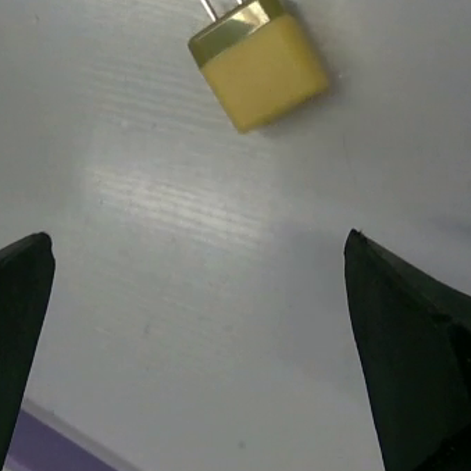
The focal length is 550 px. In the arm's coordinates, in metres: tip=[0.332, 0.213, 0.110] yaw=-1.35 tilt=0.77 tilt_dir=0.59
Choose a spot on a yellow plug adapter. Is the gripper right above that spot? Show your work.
Yellow plug adapter: pixel (254, 56)
Going straight down, the gripper lands at: (280, 185)
Error right in the image ≈ -0.004 m
Error up in the image ≈ 0.054 m
Image right, in the arm's axes = (cos(yaw), sin(yaw)) = (cos(-1.35), sin(-1.35)) = (0.219, -0.976)
Image up, in the arm's axes = (-sin(yaw), cos(yaw)) = (0.976, 0.219)
Move = error right × image right + error up × image up = -0.004 × (0.219, -0.976) + 0.054 × (0.976, 0.219) = (0.052, 0.016) m
Goal = tip + move = (0.332, 0.213) + (0.052, 0.016) = (0.384, 0.229) m
Distance to move = √(0.052² + 0.016²) = 0.054 m
Lined up (within 0.02 m)? 0.054 ≥ 0.02, so no
